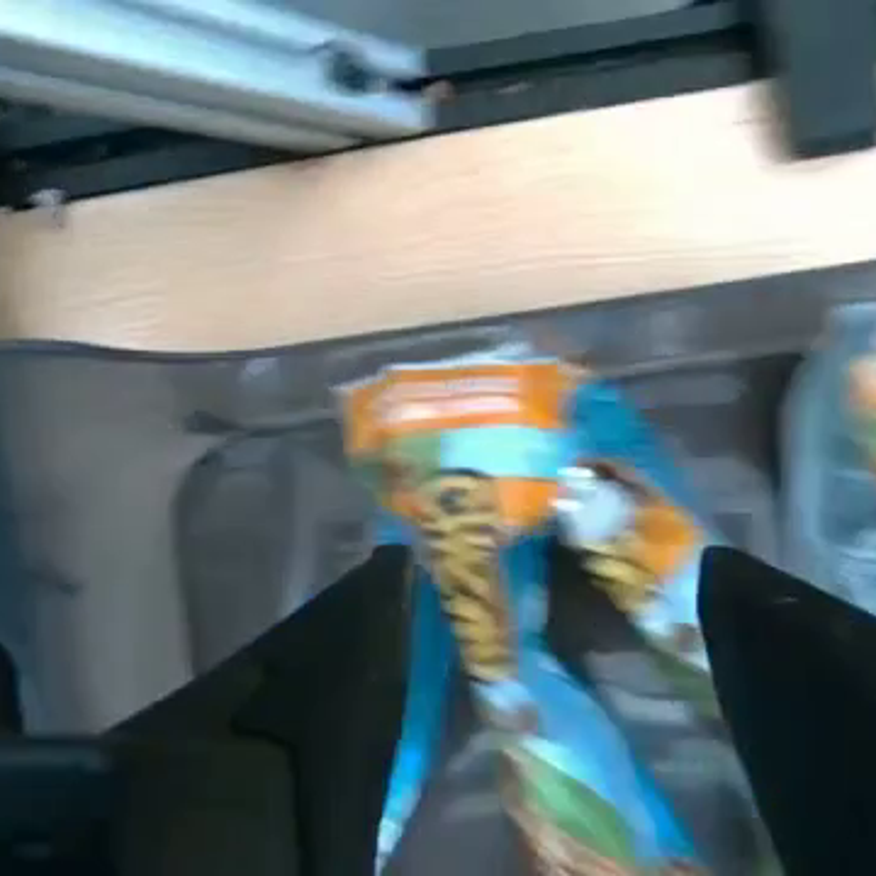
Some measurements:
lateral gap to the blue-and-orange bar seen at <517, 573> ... left: 0.005 meters
